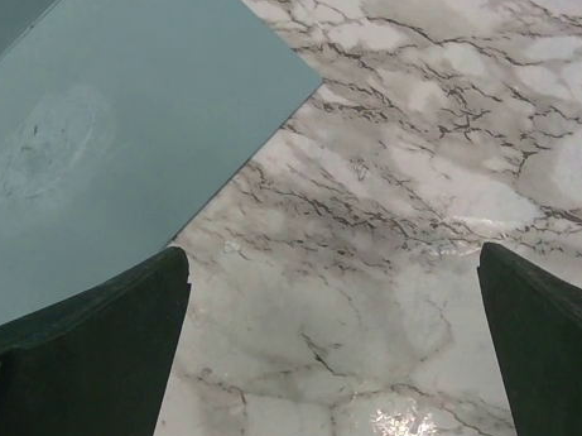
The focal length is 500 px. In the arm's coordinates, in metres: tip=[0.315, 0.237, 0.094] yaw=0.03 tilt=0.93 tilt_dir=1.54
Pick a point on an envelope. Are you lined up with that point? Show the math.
Envelope: pixel (114, 81)
Spot straight below the gripper: (327, 246)
Error right in the image ≈ -0.096 m
Error up in the image ≈ 0.076 m
Image right, in the arm's axes = (cos(yaw), sin(yaw)) = (cos(0.03), sin(0.03)) = (1.000, 0.030)
Image up, in the arm's axes = (-sin(yaw), cos(yaw)) = (-0.030, 1.000)
Move = error right × image right + error up × image up = -0.096 × (1.000, 0.030) + 0.076 × (-0.030, 1.000) = (-0.098, 0.073) m
Goal = tip + move = (0.315, 0.237) + (-0.098, 0.073) = (0.217, 0.310) m
Distance to move = √((-0.098)² + 0.073²) = 0.122 m
Lined up (within 0.02 m)? 0.122 ≥ 0.02, so no
